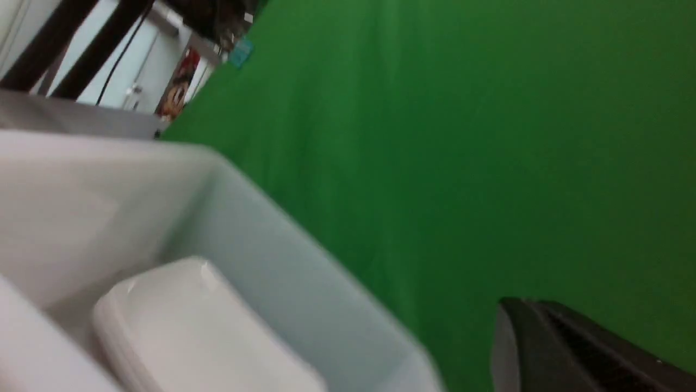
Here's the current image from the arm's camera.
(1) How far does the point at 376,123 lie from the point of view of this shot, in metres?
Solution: Maybe 0.535 m.
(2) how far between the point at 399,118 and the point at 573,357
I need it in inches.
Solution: Approximately 17.8 in.
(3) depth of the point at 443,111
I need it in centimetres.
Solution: I'd estimate 51.2 cm.
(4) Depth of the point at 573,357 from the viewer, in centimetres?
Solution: 9.0 cm from the camera.
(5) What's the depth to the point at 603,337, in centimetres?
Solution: Roughly 9.5 cm from the viewpoint.
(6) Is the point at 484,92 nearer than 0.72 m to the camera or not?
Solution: Yep
